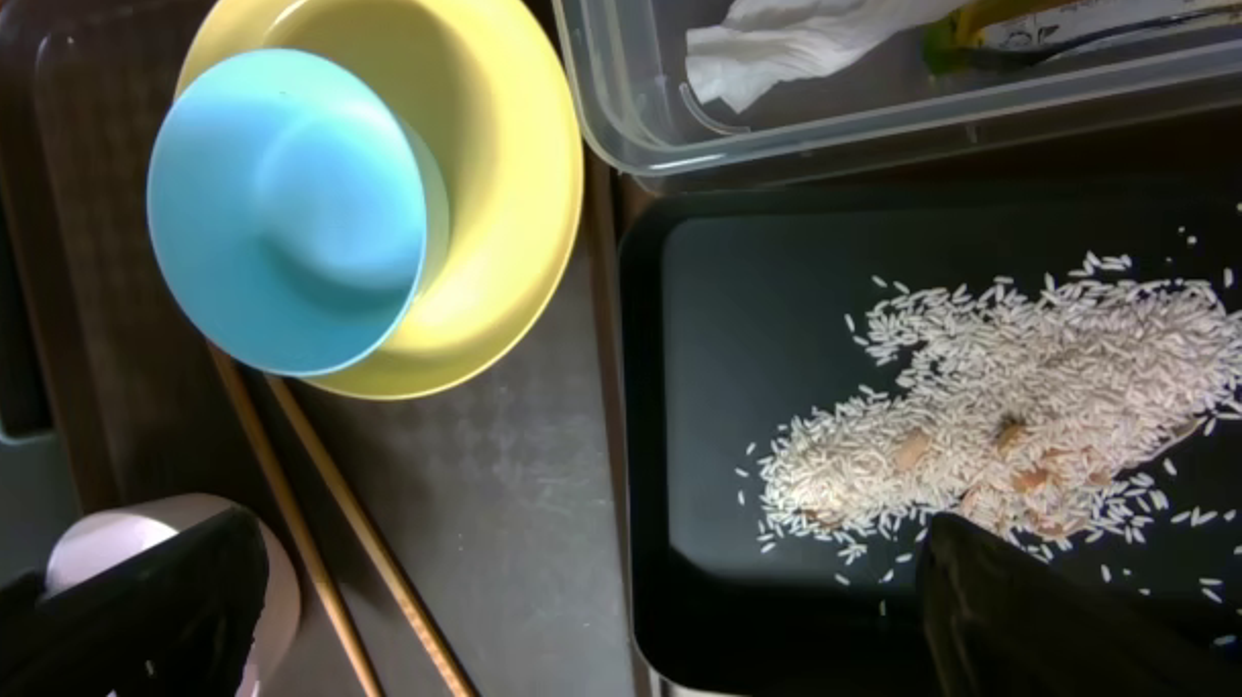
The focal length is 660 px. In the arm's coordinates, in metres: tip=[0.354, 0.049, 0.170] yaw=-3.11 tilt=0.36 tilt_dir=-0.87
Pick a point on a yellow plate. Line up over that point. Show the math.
Yellow plate: pixel (423, 25)
Spot straight below the gripper: (686, 350)
Offset right in the picture ≈ -0.109 m
Offset up in the picture ≈ 0.131 m
Picture right, in the arm's axes = (cos(yaw), sin(yaw)) = (cos(-3.11), sin(-3.11)) = (-1.000, -0.032)
Picture up, in the arm's axes = (-sin(yaw), cos(yaw)) = (0.032, -1.000)
Move = offset right × picture right + offset up × picture up = -0.109 × (-1.000, -0.032) + 0.131 × (0.032, -1.000) = (0.113, -0.128) m
New position = tip + move = (0.354, 0.049) + (0.113, -0.128) = (0.467, -0.079) m
Length of the move = √(0.113² + (-0.128)²) = 0.171 m
Lined up before the move (within 0.02 m)? 0.171 ≥ 0.02, so no
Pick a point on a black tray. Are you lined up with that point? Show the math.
Black tray: pixel (749, 265)
Spot straight below the gripper: (686, 350)
Offset right in the picture ≈ 0.023 m
Offset up in the picture ≈ 0.034 m
Picture right, in the arm's axes = (cos(yaw), sin(yaw)) = (cos(-3.11), sin(-3.11)) = (-1.000, -0.032)
Picture up, in the arm's axes = (-sin(yaw), cos(yaw)) = (0.032, -1.000)
Move = offset right × picture right + offset up × picture up = 0.023 × (-1.000, -0.032) + 0.034 × (0.032, -1.000) = (-0.022, -0.035) m
New position = tip + move = (0.354, 0.049) + (-0.022, -0.035) = (0.332, 0.014) m
Length of the move = √((-0.022)² + (-0.035)²) = 0.041 m
Lined up (within 0.02 m)? 0.041 ≥ 0.02, so no
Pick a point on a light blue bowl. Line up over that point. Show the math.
Light blue bowl: pixel (284, 190)
Spot straight below the gripper: (686, 350)
Offset right in the picture ≈ -0.178 m
Offset up in the picture ≈ 0.066 m
Picture right, in the arm's axes = (cos(yaw), sin(yaw)) = (cos(-3.11), sin(-3.11)) = (-1.000, -0.032)
Picture up, in the arm's axes = (-sin(yaw), cos(yaw)) = (0.032, -1.000)
Move = offset right × picture right + offset up × picture up = -0.178 × (-1.000, -0.032) + 0.066 × (0.032, -1.000) = (0.180, -0.060) m
New position = tip + move = (0.354, 0.049) + (0.180, -0.060) = (0.534, -0.011) m
Length of the move = √(0.180² + (-0.060)²) = 0.190 m
Lined up before the move (within 0.02 m)? 0.190 ≥ 0.02, so no
